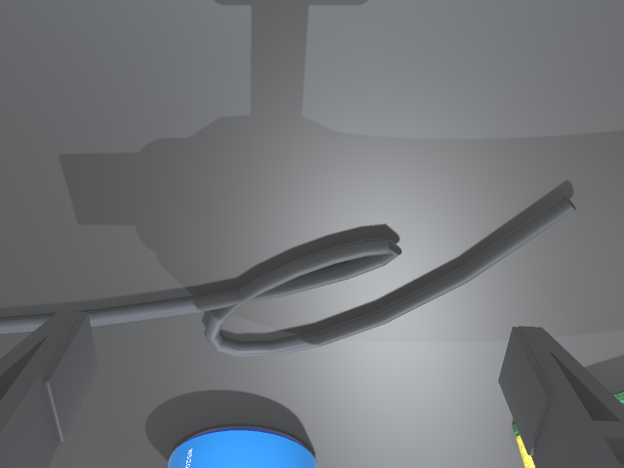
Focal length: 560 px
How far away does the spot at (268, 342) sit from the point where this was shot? From the lens, the spot at (268, 342) is about 25.2 cm away.
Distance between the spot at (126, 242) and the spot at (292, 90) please The actual distance between the spot at (126, 242) and the spot at (292, 90) is close to 9.0 cm.
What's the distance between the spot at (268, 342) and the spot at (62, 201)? Measured point to point, the spot at (268, 342) and the spot at (62, 201) are 10.6 cm apart.
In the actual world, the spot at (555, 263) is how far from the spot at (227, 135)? The spot at (227, 135) lies at a distance from the spot at (555, 263) of about 13.9 cm.
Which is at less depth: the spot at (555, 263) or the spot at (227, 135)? Between the spot at (555, 263) and the spot at (227, 135), the one that comes first in depth is the spot at (227, 135).
